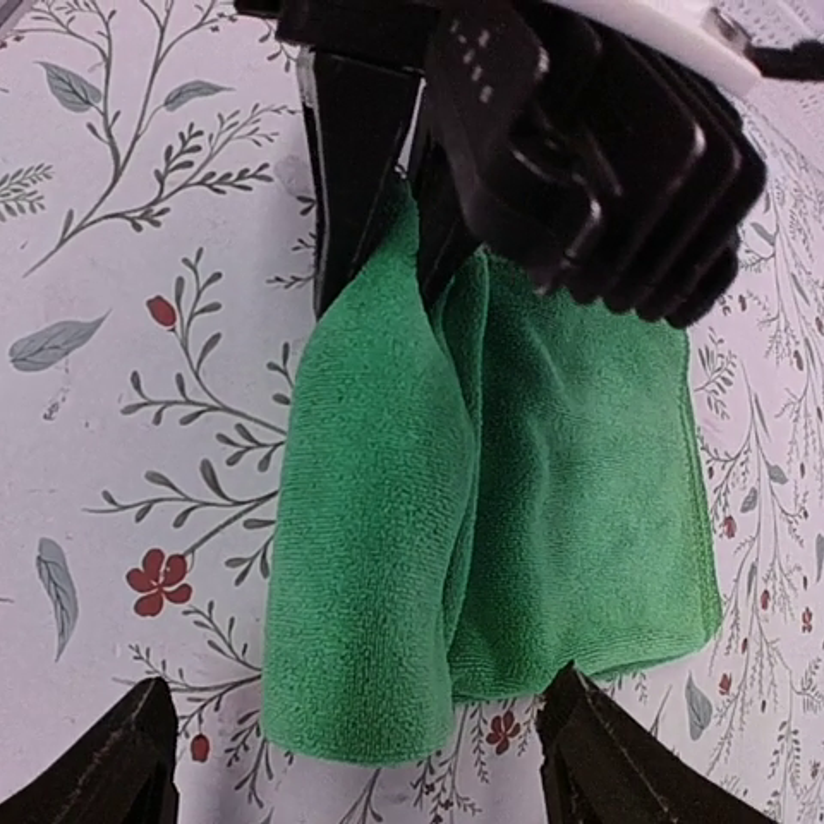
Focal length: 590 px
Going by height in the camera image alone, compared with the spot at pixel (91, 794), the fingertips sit higher.
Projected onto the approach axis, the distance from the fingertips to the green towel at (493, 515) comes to 8 cm.
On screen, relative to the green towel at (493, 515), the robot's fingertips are lower.
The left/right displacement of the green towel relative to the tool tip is 4 cm to the right.
